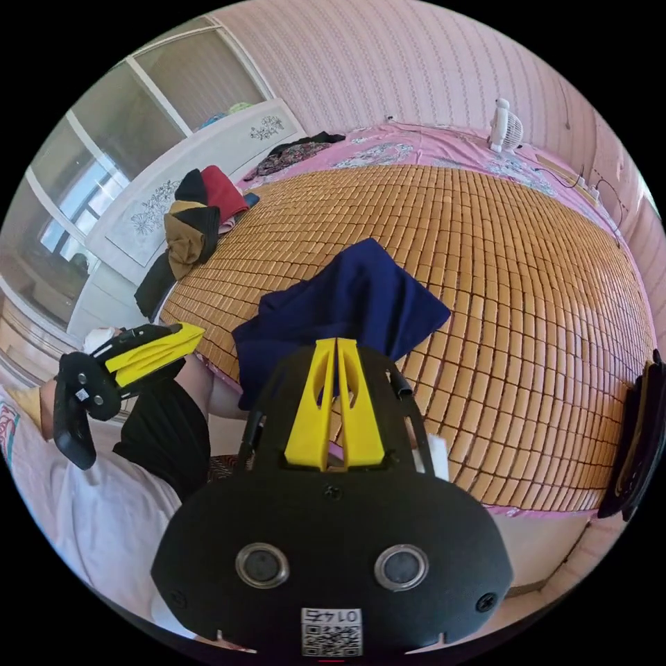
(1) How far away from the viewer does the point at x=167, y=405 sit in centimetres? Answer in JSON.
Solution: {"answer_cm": 28.4}
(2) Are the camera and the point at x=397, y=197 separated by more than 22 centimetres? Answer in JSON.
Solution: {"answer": true}
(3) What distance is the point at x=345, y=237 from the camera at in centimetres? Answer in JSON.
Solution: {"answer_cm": 38.0}
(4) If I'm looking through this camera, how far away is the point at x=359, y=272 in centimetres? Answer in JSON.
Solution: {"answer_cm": 27.6}
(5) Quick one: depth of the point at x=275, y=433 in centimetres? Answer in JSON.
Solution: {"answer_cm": 6.5}
